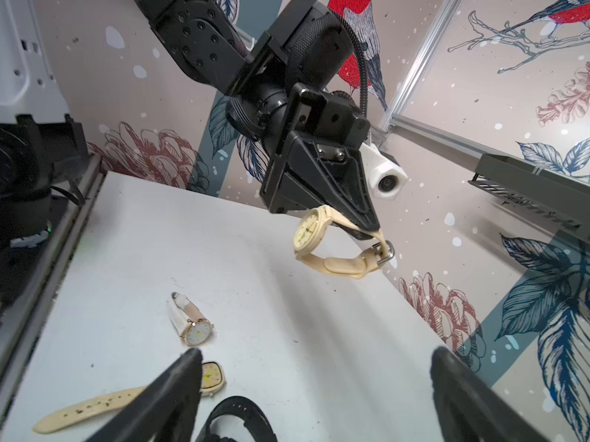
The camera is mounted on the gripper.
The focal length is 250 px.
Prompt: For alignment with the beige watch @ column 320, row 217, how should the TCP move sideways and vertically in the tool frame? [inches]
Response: 0.0 inches right / 0.6 inches up.

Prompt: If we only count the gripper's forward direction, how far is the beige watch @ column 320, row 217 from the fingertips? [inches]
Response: 3.4 inches.

